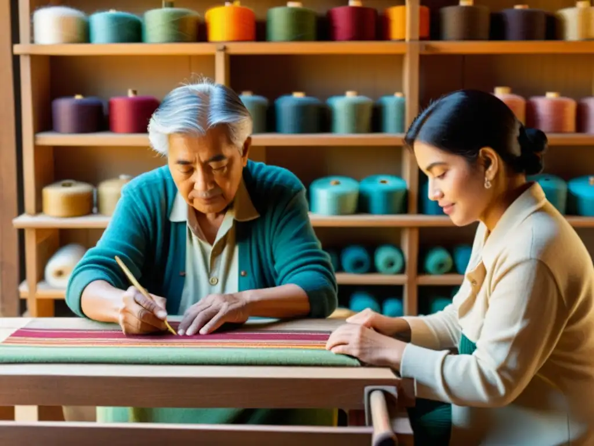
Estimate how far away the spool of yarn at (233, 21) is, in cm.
362.5
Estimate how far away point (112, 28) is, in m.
3.646
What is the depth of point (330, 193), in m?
3.742
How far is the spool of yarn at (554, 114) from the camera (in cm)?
373.2
